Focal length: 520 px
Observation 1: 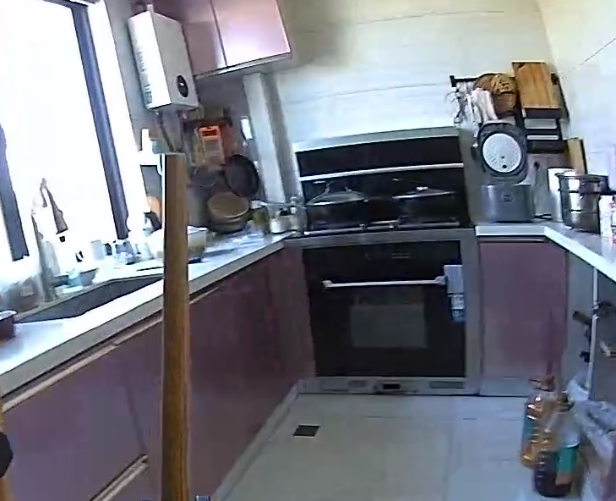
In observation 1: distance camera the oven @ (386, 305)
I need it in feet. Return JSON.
{"value_ft": 8.2}
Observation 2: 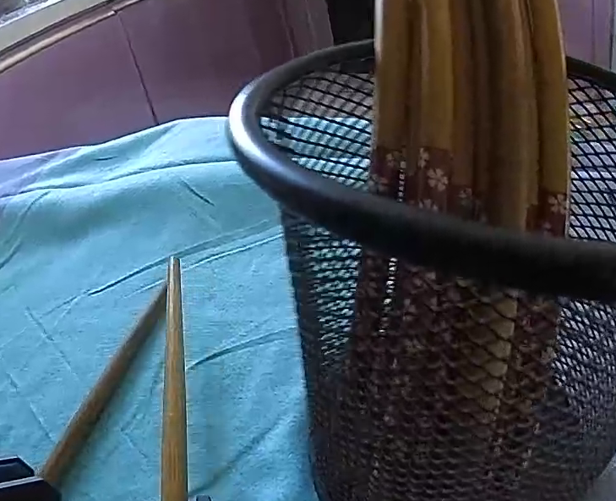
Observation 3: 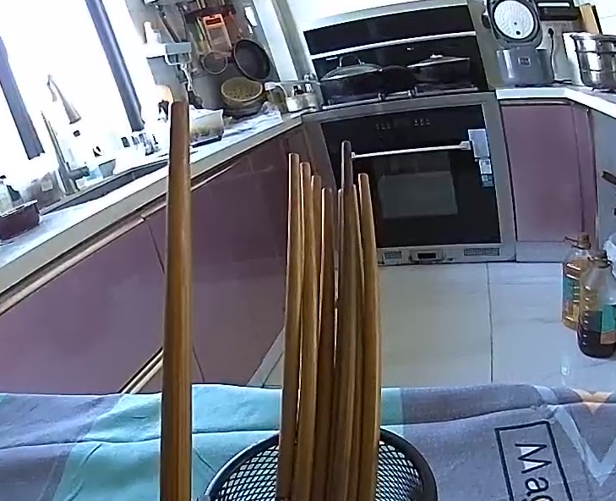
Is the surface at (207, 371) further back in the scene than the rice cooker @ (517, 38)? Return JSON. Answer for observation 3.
{"value": false}
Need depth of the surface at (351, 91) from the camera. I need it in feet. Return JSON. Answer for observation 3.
{"value_ft": 8.4}
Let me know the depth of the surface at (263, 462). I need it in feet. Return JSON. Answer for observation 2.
{"value_ft": 0.4}
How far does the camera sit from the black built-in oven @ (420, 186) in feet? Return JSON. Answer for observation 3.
{"value_ft": 8.1}
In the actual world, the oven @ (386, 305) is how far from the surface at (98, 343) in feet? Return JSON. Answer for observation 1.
{"value_ft": 5.3}
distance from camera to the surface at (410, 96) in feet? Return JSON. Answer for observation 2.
{"value_ft": 0.4}
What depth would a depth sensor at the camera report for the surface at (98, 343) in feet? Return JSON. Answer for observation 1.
{"value_ft": 3.7}
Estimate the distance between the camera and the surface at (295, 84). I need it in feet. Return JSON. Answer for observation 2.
{"value_ft": 0.3}
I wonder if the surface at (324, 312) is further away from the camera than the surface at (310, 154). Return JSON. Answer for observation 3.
{"value": false}
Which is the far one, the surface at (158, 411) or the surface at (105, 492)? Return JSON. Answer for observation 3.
{"value": "surface at (158, 411)"}
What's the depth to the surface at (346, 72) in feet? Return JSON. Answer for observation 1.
{"value_ft": 9.6}
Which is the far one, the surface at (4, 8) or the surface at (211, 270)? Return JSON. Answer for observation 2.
{"value": "surface at (4, 8)"}
